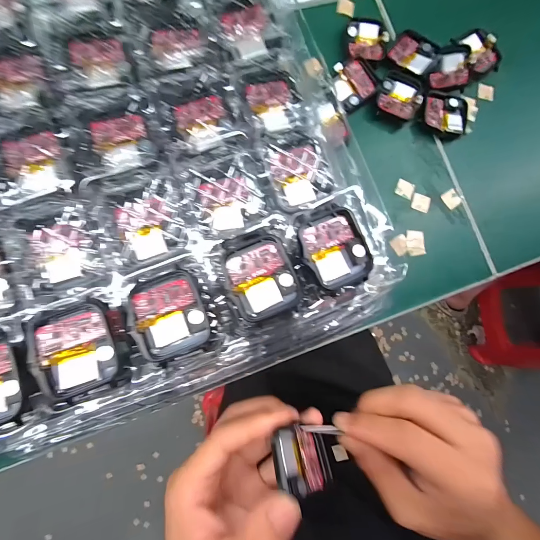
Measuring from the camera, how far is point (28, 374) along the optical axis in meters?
0.138

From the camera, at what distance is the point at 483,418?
3.506 ft

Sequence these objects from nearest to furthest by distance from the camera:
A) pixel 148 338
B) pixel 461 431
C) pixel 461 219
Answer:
pixel 148 338 < pixel 461 431 < pixel 461 219

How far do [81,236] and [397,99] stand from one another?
0.275 meters

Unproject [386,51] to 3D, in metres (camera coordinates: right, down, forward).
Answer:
(0.107, -0.200, 0.258)

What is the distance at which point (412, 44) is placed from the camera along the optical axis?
0.263 m

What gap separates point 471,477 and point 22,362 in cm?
24.5

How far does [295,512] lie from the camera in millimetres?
144

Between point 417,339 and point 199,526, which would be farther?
point 417,339

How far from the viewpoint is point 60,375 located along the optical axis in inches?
5.62

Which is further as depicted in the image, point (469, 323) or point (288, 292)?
point (469, 323)

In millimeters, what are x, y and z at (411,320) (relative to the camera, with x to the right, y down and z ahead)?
(516, 183, 1022)

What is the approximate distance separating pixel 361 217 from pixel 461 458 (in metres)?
0.149

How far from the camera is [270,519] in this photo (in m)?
0.140

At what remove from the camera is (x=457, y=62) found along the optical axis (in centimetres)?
26.0

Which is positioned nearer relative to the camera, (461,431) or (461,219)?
(461,431)

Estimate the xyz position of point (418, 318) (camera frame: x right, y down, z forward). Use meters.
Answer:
(0.537, 0.175, 1.015)

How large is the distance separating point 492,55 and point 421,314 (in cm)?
89.8

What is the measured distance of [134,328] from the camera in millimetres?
146

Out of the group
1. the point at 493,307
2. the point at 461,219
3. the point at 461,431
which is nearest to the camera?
the point at 461,431

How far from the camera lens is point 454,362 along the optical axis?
1051 millimetres

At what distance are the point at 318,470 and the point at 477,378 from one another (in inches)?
46.41

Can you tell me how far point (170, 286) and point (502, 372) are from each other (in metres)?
1.345
